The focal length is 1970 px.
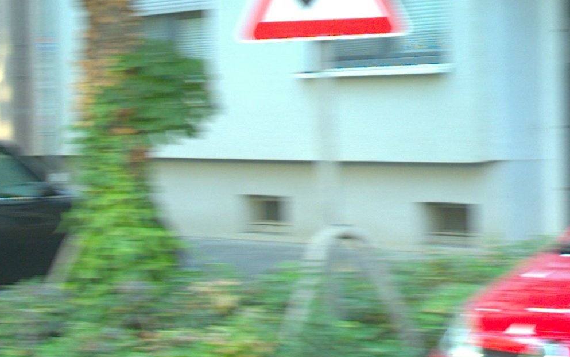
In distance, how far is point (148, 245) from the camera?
9.62 meters

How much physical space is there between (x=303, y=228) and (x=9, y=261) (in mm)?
5358

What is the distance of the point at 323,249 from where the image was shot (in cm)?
1849

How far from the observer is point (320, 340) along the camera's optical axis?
26.9ft

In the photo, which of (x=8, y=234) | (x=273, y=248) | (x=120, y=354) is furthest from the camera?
(x=273, y=248)

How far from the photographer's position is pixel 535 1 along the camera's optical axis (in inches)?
642

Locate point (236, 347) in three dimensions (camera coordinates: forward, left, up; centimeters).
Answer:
(806, 20, -68)

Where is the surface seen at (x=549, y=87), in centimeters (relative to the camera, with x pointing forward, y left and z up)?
(1634, -220, 76)

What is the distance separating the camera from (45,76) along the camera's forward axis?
22944 millimetres

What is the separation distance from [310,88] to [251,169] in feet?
5.05

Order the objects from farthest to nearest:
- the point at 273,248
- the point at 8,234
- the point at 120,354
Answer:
1. the point at 273,248
2. the point at 8,234
3. the point at 120,354

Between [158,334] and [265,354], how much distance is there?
4.54 feet

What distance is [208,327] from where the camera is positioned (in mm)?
9078

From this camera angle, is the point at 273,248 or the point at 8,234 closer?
the point at 8,234

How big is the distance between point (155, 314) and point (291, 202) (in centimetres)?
1039

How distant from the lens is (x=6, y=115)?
23.9 meters

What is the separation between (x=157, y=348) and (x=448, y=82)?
7.96 m

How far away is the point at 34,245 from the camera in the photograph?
14224mm

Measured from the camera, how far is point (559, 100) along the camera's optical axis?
53.8ft

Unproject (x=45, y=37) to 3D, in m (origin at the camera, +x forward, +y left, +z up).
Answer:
(22.91, 2.78, 1.62)

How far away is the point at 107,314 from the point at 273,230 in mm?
10145
